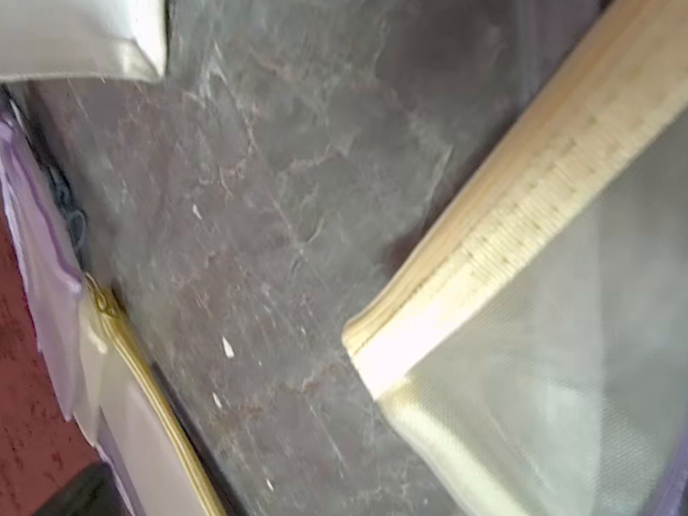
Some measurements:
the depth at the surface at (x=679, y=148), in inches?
3.1 inches.
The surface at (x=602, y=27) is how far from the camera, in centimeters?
8.0 centimeters.
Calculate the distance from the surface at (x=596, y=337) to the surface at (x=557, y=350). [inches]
0.4 inches.
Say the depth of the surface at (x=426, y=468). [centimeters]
17.2 centimeters.
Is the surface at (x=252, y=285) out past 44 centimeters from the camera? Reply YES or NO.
NO.
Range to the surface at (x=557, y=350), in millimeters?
114 millimeters.
